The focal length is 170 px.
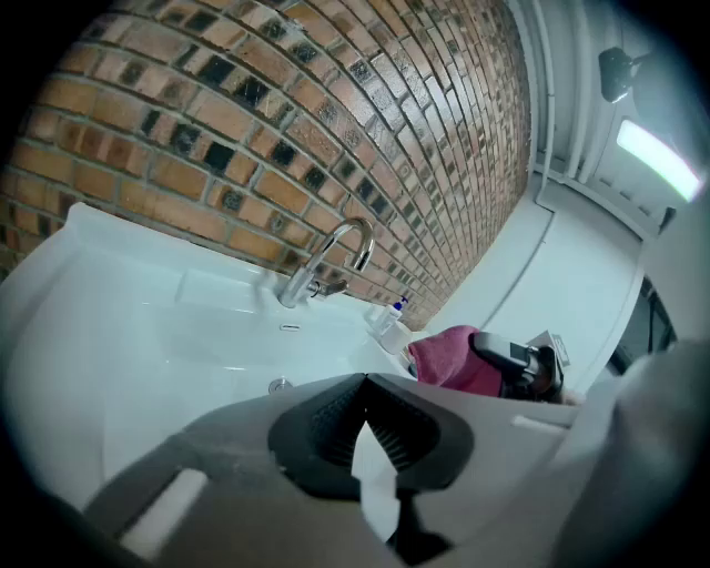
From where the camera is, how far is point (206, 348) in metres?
0.209

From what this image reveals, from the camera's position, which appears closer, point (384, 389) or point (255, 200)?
point (384, 389)

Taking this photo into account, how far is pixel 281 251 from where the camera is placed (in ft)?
1.244

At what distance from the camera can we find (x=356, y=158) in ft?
1.055

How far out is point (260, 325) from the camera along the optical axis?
30.8cm

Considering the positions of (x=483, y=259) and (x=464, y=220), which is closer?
(x=464, y=220)

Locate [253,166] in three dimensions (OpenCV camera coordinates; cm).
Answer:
(-19.1, -22.0, 23.8)

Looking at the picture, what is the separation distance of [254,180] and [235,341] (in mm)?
300

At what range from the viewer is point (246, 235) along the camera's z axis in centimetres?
31.2

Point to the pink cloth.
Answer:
(448,361)

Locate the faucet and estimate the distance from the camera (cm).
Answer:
(295,286), 37.2 cm

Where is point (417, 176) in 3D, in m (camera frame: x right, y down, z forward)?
(0.178, -0.329, 0.432)

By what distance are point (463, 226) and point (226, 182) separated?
3.112ft

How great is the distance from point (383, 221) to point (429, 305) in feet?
2.802

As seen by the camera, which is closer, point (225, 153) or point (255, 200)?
point (225, 153)

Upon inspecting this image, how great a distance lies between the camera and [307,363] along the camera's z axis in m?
0.359

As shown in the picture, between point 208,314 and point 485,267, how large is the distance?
1.657 meters

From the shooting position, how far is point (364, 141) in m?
0.302

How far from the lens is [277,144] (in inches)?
9.20
